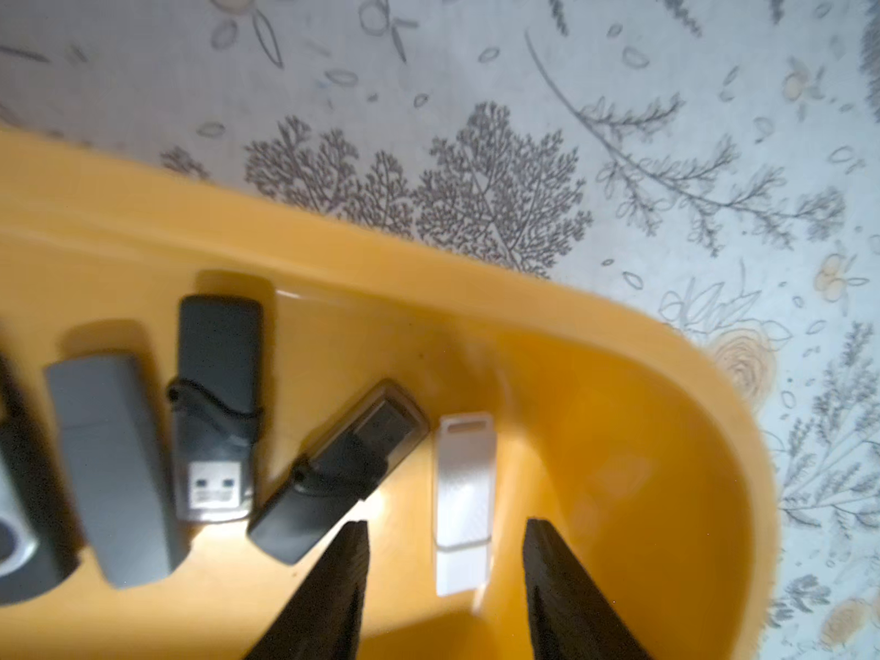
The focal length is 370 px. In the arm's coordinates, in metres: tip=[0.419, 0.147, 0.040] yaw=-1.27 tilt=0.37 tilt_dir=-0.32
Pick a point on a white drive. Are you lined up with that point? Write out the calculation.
White drive: pixel (462, 497)
Spot straight below the gripper: (437, 505)
Gap right in the image ~ 0.008 m
Gap up in the image ~ 0.002 m
Image right, in the arm's axes = (cos(yaw), sin(yaw)) = (cos(-1.27), sin(-1.27)) = (0.296, -0.955)
Image up, in the arm's axes = (-sin(yaw), cos(yaw)) = (0.955, 0.296)
Move = gap right * image right + gap up * image up = 0.008 * (0.296, -0.955) + 0.002 * (0.955, 0.296) = (0.004, -0.007) m
Goal = tip + move = (0.419, 0.147) + (0.004, -0.007) = (0.423, 0.140) m
Distance to move = sqrt(0.004**2 + (-0.007)**2) = 0.008 m
Lined up (within 0.02 m)? 0.008 < 0.02, so yes
